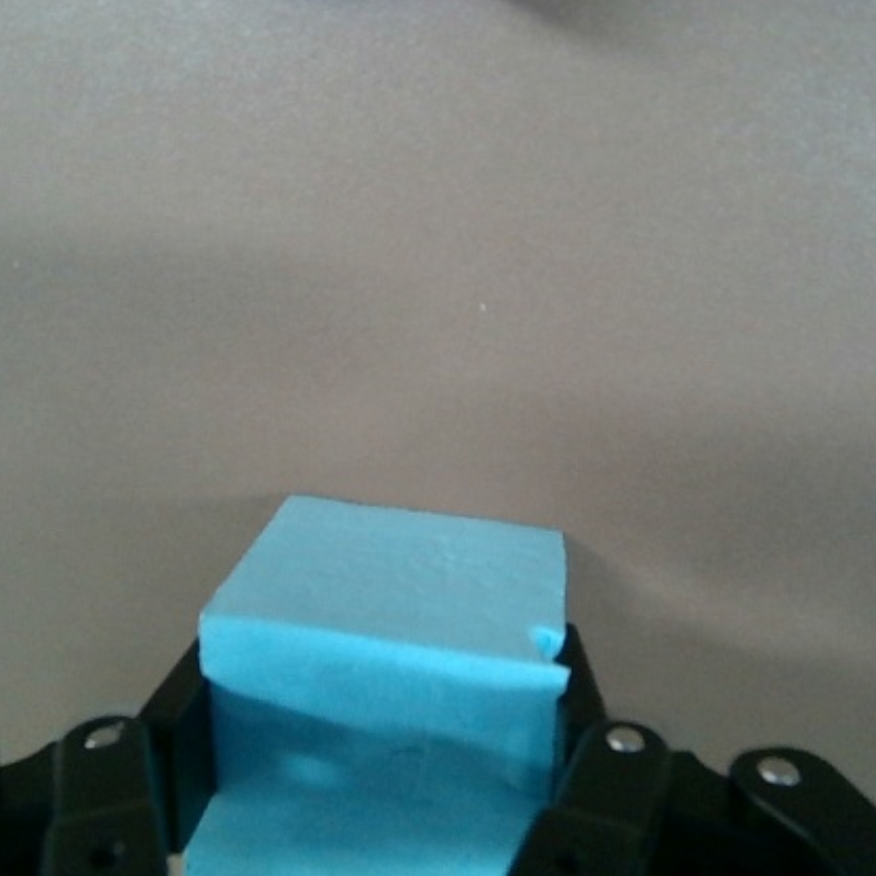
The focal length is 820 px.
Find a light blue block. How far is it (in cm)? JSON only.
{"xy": [381, 643], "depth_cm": 12.8}
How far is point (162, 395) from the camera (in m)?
0.18
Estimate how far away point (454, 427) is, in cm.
17.6
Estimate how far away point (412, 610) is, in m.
0.14
